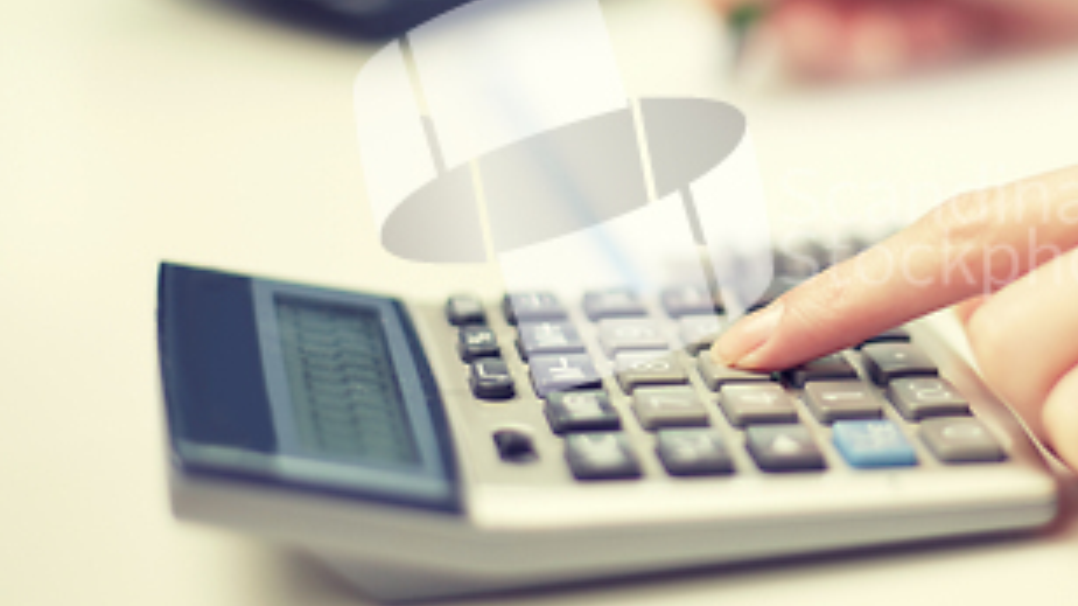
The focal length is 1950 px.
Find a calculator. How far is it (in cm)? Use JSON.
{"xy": [565, 439], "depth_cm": 37.2}
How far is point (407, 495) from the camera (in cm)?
34.0
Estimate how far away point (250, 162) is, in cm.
52.8
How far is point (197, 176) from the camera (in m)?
0.518
